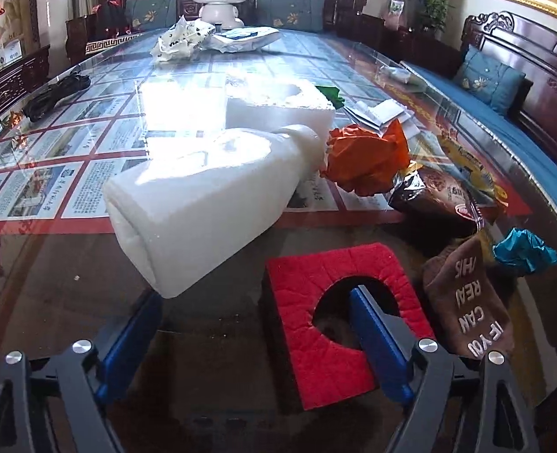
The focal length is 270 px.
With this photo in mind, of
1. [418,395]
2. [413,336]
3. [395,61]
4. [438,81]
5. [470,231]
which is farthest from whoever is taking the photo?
[395,61]

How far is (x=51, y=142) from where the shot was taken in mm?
208

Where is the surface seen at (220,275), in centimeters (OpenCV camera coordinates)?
(-3.1, 2.6, 14.0)

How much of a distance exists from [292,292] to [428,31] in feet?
7.54

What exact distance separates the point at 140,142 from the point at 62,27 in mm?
2305

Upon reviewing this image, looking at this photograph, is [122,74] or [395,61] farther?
[395,61]

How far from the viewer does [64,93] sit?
27.0 cm

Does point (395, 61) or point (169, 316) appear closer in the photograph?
point (169, 316)

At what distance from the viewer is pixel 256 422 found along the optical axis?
9.2cm

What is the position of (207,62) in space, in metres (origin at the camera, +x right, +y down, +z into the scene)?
(-0.129, -0.312, 0.433)

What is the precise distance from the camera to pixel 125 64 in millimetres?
428

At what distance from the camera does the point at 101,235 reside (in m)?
0.14

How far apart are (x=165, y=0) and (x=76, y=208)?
7.141 ft

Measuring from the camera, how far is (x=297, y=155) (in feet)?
0.48

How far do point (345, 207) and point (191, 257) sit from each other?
125mm

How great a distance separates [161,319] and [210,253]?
3.9 centimetres

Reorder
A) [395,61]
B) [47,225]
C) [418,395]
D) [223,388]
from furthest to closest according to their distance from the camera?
[395,61], [47,225], [223,388], [418,395]

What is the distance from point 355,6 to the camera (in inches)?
61.49

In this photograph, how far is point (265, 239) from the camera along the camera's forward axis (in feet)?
0.53

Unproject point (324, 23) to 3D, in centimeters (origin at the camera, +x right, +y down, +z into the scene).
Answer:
(40.3, -158.5, 167.0)

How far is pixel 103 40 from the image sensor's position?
3.853 feet

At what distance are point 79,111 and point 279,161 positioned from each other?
31.3cm

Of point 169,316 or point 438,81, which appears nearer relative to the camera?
point 169,316
